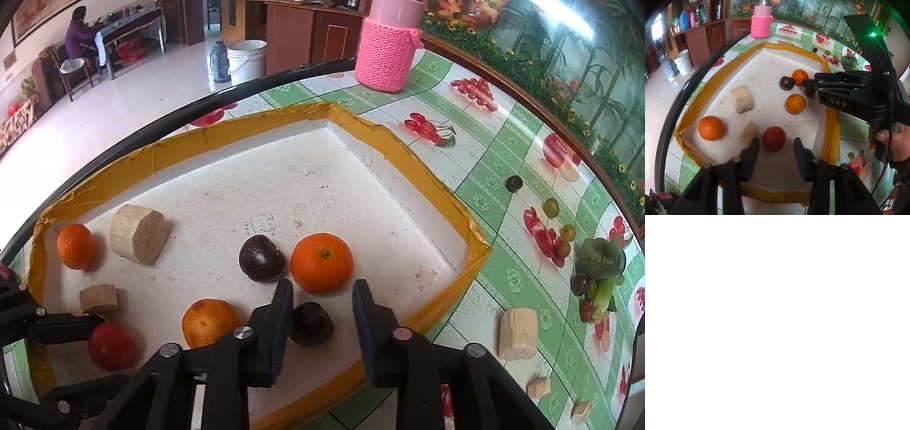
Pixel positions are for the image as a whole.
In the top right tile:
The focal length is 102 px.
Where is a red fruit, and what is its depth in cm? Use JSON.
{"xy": [775, 140], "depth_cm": 11.3}
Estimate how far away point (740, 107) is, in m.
0.131
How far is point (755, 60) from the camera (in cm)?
22.1
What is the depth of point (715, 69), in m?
0.190
